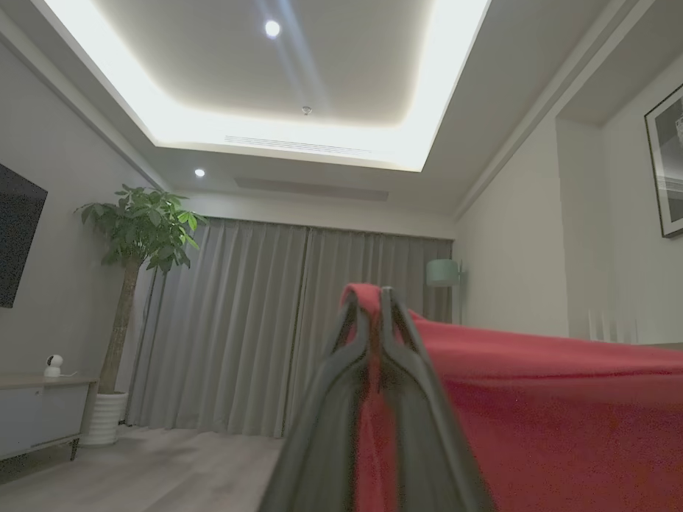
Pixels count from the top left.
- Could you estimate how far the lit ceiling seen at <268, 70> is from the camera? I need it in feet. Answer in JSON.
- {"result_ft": 8.0}
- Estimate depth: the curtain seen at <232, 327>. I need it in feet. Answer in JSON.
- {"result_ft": 11.5}
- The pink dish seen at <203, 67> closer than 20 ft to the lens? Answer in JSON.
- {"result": null}
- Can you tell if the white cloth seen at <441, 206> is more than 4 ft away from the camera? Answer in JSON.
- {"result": null}
